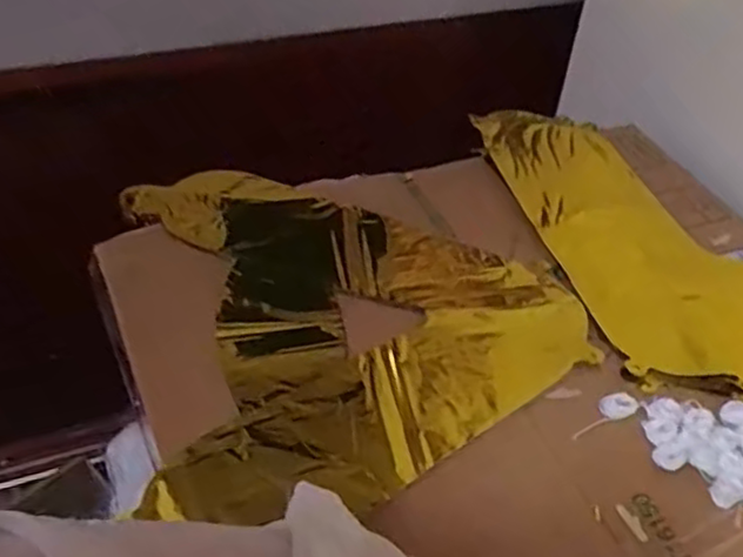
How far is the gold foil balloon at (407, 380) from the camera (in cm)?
61.9
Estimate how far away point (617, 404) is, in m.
0.56
